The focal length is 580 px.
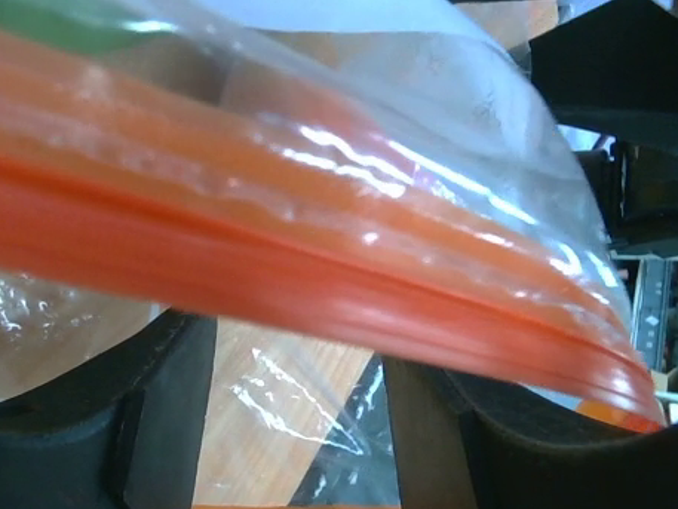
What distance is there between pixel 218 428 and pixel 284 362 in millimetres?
38

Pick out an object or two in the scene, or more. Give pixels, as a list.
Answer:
- orange-red zip strip (189, 217)

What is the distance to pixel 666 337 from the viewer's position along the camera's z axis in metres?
4.231

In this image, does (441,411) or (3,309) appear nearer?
(441,411)

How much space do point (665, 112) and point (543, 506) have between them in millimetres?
158

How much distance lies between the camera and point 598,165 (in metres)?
0.399

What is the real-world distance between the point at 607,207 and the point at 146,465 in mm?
370

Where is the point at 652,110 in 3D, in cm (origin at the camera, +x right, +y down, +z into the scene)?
(9.4, -4.3, 17.8)

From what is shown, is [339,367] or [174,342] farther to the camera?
[339,367]

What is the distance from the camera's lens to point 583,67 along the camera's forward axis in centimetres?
19.3

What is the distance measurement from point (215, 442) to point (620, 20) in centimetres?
19.5

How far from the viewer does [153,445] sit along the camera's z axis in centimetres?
8.7

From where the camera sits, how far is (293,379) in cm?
22.3

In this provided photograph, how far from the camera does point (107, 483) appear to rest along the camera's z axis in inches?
2.70

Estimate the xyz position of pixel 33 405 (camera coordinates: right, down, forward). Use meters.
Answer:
(-0.040, 0.020, 0.073)

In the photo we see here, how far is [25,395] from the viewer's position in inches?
3.09

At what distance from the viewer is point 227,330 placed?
19.2 cm

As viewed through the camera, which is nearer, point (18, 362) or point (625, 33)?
point (18, 362)
